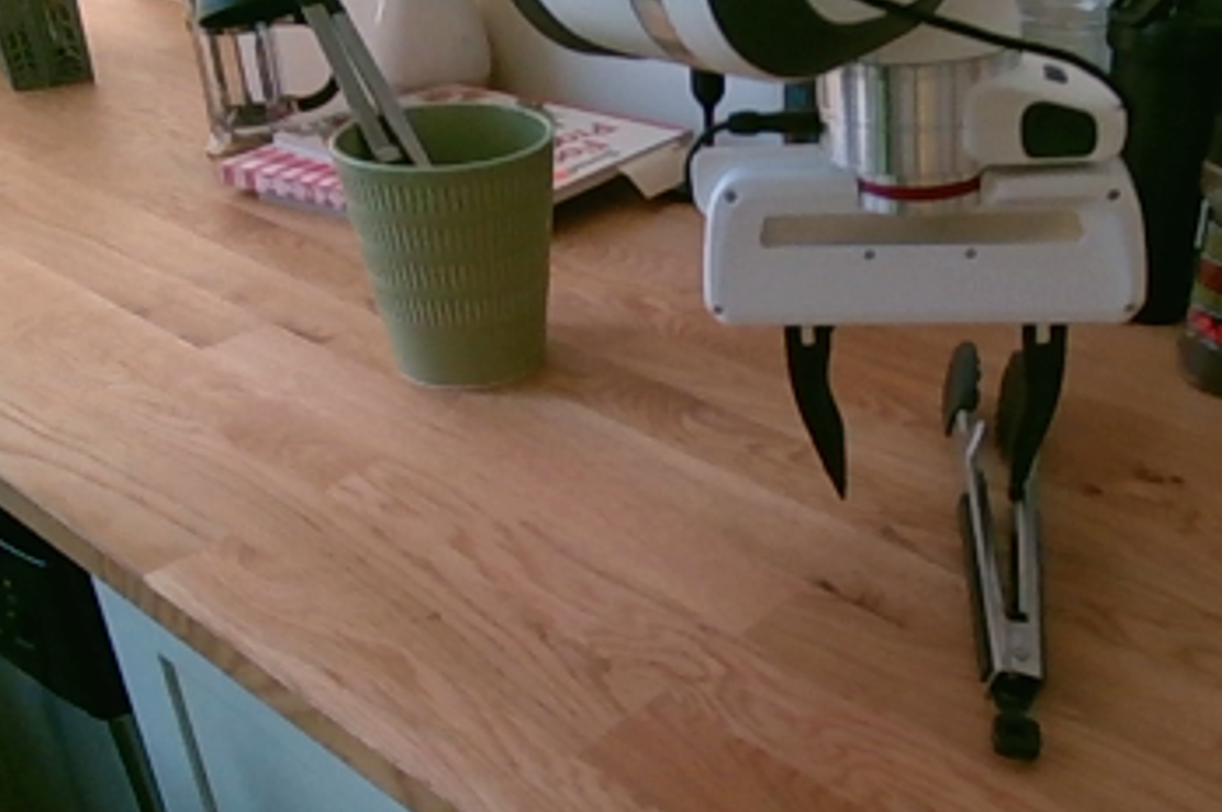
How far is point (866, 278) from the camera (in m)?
0.618
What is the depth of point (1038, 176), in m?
0.575
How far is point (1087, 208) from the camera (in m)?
0.588
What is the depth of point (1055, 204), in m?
0.592
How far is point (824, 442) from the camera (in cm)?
67.0
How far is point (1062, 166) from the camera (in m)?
0.574
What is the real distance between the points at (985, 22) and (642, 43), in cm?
13.8
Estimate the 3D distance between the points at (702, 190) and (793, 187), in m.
0.047
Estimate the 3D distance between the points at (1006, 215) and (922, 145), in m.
0.059
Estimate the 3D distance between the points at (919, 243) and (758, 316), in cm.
8.3
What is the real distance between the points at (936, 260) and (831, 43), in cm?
14.7
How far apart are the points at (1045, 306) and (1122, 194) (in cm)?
6.1
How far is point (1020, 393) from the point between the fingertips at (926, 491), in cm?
7.6
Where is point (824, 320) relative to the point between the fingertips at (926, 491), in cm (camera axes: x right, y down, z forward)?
-5.3, -8.0, -5.4
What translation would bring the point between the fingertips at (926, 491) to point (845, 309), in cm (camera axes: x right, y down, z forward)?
-4.3, -8.4, -6.0
